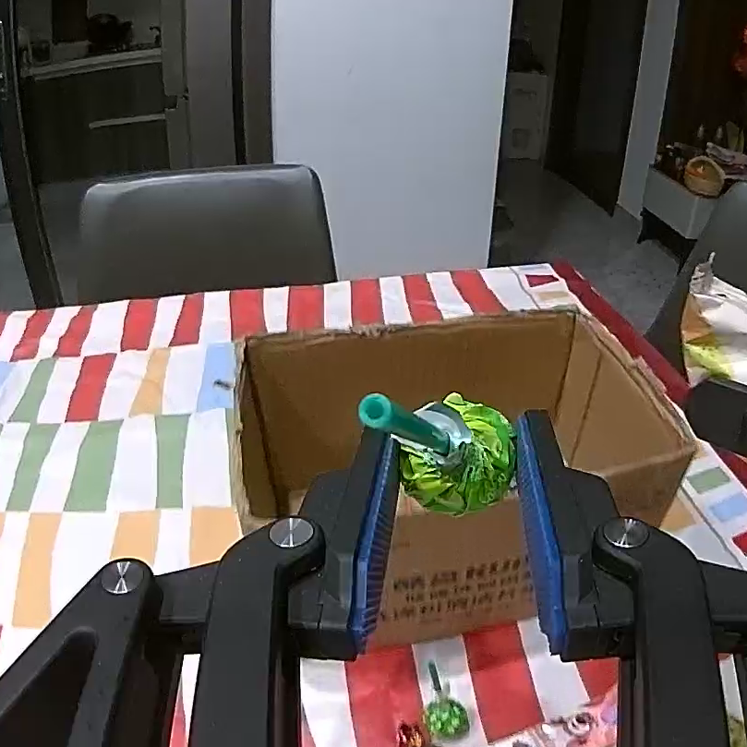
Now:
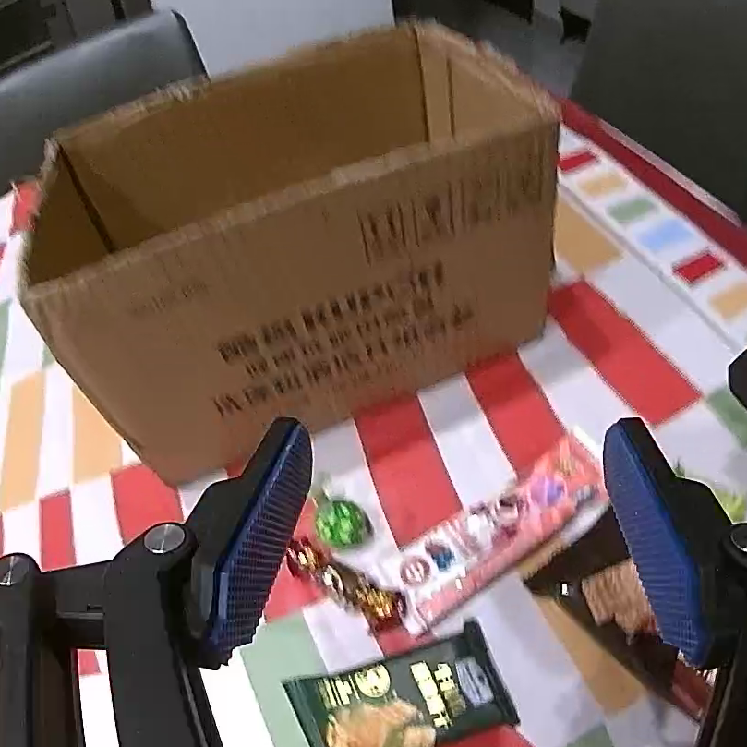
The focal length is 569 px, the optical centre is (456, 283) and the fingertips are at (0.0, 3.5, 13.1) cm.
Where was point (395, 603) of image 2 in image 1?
out of view
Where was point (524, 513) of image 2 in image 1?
[594, 728]
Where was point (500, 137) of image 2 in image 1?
[653, 464]
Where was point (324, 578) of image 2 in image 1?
out of view
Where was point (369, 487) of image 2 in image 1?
[470, 691]
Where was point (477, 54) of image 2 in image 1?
[630, 362]
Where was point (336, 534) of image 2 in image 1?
[445, 727]
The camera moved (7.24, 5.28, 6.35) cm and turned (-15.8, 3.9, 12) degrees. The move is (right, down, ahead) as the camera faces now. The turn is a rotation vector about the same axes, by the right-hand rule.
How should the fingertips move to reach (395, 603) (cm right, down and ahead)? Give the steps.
Same point in image 1: out of view, so can't triangulate
Estimated depth: about 21.6 cm
Right of the camera: about -2.6 cm
Down from the camera: about 13.8 cm
From the fingertips = (right, down, depth) - fingertips = (-2.6, 13.8, 21.6) - (0.0, 3.5, 13.1) = (-2.6, 10.3, 8.5) cm
If I closed now, would that point be between the fingertips? no
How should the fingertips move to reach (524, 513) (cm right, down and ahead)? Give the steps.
Same point in image 1: (594, 728)
Lens distortion: too large to triangulate
Estimated depth: about 24.3 cm
Right of the camera: about 3.1 cm
Down from the camera: about 10.5 cm
From the fingertips = (right, down, depth) - fingertips = (3.1, 10.5, 24.3) - (0.0, 3.5, 13.1) = (3.1, 7.0, 11.2) cm
If I closed now, would that point be between the fingertips? no
